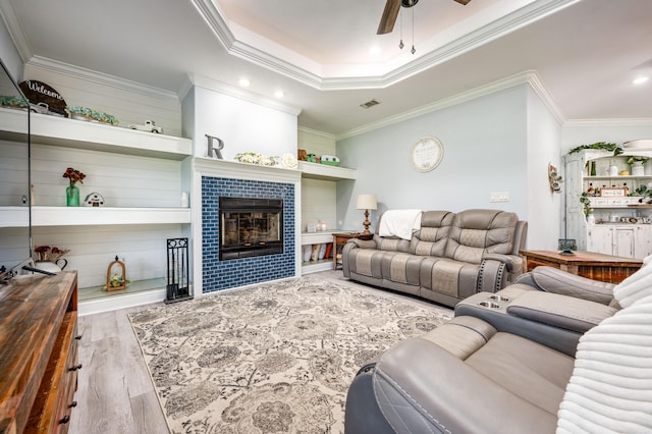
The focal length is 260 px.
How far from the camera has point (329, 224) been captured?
5734mm

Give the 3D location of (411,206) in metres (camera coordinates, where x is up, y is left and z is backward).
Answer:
(0.18, -1.44, -4.41)

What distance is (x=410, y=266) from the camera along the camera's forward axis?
10.4ft

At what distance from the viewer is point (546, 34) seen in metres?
2.50

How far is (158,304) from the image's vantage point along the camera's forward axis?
303 cm

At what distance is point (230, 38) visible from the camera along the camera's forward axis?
2701 mm

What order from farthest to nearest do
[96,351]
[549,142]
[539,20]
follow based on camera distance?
[549,142]
[539,20]
[96,351]

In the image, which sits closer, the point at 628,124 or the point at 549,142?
the point at 549,142

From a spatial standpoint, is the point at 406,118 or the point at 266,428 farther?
the point at 406,118

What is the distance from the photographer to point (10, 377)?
52 centimetres

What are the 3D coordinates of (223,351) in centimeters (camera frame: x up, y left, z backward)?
(-101, 77, -196)

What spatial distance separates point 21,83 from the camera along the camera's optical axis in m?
2.65

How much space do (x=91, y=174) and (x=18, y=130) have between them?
81.3 inches

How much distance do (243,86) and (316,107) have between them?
119cm

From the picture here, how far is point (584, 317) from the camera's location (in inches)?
39.2

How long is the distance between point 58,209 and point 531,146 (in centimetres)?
536

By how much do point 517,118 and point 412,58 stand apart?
59.7 inches

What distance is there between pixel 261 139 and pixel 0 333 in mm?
3556

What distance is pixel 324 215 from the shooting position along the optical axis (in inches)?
222

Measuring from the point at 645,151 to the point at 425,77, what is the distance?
4.36 meters

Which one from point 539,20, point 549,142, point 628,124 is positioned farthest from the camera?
point 628,124

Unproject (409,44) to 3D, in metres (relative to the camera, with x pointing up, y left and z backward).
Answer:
(2.10, -1.01, -3.18)

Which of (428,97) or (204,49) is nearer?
(204,49)
